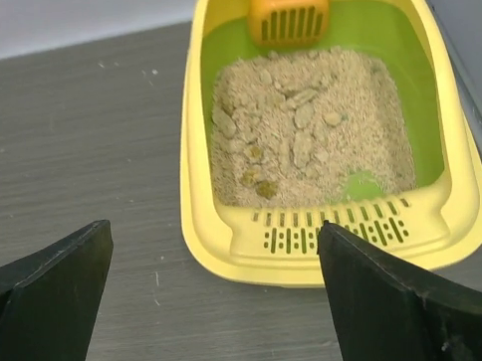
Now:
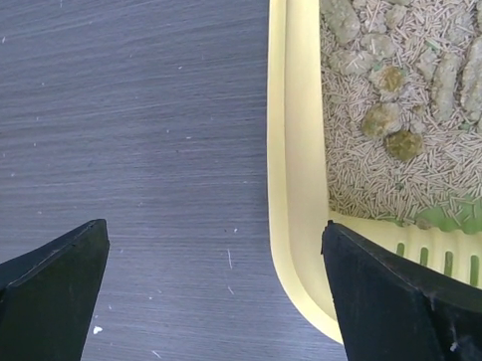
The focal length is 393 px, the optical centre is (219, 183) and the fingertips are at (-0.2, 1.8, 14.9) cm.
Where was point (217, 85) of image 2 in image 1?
[152, 168]
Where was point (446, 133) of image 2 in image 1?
[290, 180]
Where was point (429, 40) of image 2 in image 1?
[273, 133]
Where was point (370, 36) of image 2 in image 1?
[242, 132]
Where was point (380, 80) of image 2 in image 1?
[249, 152]
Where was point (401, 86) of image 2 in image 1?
[261, 155]
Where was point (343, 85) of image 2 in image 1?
[229, 158]
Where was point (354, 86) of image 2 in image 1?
[235, 159]
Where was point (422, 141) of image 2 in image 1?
[277, 186]
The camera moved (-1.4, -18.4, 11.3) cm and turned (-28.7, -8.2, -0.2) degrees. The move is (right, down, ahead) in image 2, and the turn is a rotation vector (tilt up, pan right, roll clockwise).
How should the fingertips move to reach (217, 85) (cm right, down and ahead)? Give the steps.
Match in image 1: (152, 168)
Lens distortion: small
Without the rotation = (152, 168) rotated by (28.7, 8.2, 0.2) degrees = (204, -51)
Shift in y = -51 - 85 = -136 px
Pixels from centre = -51 - 183 = -234 px
Depth = (focal length × move down - pixels from centre × move ahead) / shift = (393 × (-18.4) - (-234) × 11.3) / (-136) = (-7231.2 - (-2644.2)) / (-136) = -4587 / (-136) = 33.7 cm
Right of the camera = (x - centre x) × depth / focal length = (217 - 219) × 33.7 / 393 = -0.2 cm
Down from the camera = (y - centre y) × depth / focal length = (85 - 183) × 33.7 / 393 = -8.4 cm
Offset = (right, down, depth) - fingertips = (-0.2, -8.4, 33.7) - (-0.2, 1.8, 14.9) = (0.0, -10.2, 18.8) cm
Would the fingertips close on that exact spot? no
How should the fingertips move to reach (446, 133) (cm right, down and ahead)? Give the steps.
Match in image 1: (290, 180)
Lens distortion: small
Without the rotation = (290, 180) rotated by (28.7, 8.2, 0.2) degrees = (367, -41)
Shift in y = -41 - 133 = -174 px
Pixels from centre = -41 - 183 = -224 px
Depth = (focal length × move down - pixels from centre × move ahead) / shift = (393 × (-18.4) - (-224) × 11.3) / (-174) = (-7231.2 - (-2531.2)) / (-174) = -4700 / (-174) = 27.0 cm
Right of the camera ≈ 15.8 cm
Down from the camera ≈ -3.5 cm
Offset = (right, down, depth) - fingertips = (15.8, -3.5, 27.0) - (-0.2, 1.8, 14.9) = (16.0, -5.3, 12.1) cm
Would the fingertips close on that exact spot? no
